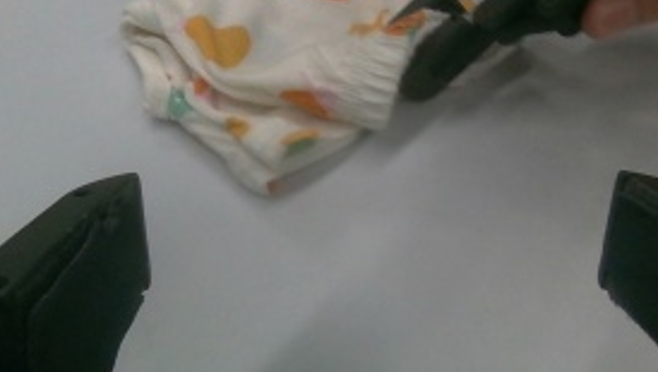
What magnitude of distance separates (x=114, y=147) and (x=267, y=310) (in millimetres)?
92

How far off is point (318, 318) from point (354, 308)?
0.036ft

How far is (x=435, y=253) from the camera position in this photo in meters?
0.169

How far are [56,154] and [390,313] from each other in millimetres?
135

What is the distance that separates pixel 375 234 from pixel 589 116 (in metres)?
0.109

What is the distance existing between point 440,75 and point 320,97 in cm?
5.0

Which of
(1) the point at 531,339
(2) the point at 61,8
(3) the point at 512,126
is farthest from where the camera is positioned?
(2) the point at 61,8

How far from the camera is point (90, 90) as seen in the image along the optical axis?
0.218m

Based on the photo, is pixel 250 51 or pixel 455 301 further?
pixel 250 51

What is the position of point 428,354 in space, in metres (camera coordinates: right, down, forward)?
(0.028, 0.047, 0.147)

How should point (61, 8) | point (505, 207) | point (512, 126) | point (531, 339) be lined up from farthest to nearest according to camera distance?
point (61, 8)
point (512, 126)
point (505, 207)
point (531, 339)

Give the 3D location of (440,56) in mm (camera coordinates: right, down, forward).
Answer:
(42, -49, 194)

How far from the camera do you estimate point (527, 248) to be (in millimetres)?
171

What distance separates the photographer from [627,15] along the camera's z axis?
15.9 cm

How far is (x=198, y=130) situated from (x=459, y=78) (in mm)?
111

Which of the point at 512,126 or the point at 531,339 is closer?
the point at 531,339

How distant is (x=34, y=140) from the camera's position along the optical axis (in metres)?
0.197

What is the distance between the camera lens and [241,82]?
0.614 ft

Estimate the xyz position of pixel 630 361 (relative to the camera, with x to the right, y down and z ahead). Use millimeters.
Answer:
(84, 49, 147)

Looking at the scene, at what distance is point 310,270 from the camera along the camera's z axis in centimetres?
16.4

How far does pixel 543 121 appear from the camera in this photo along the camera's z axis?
0.692ft

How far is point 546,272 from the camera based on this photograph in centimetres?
16.5

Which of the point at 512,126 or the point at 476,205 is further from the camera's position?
the point at 512,126
